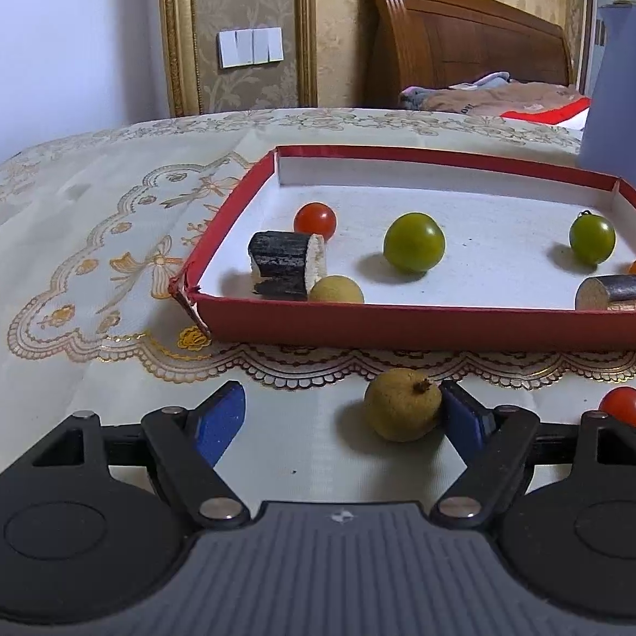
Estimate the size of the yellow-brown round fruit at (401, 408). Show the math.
Real span: about 2.6 cm
Endpoints: (397, 441), (406, 368)
Span in the image = sqrt((406 - 397)^2 + (441 - 368)^2) = 74 px
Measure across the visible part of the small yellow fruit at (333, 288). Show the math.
Real span: about 2.3 cm
Endpoints: (311, 287), (360, 290)
Span in the image = sqrt((360 - 311)^2 + (290 - 287)^2) = 49 px
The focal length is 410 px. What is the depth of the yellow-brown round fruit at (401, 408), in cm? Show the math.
Distance from the camera = focal length * real span / span in the image = 410 * 2.6 / 74 = 14.4 cm
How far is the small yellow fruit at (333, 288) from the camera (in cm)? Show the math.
Distance from the camera = focal length * real span / span in the image = 410 * 2.3 / 49 = 19.2 cm
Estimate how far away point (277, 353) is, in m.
0.185
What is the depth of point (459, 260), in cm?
24.7
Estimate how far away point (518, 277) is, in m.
0.233
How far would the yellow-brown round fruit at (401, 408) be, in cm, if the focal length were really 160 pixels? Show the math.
Distance from the camera = focal length * real span / span in the image = 160 * 2.6 / 74 = 5.6 cm
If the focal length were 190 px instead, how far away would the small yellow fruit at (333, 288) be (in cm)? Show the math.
Distance from the camera = focal length * real span / span in the image = 190 * 2.3 / 49 = 8.9 cm
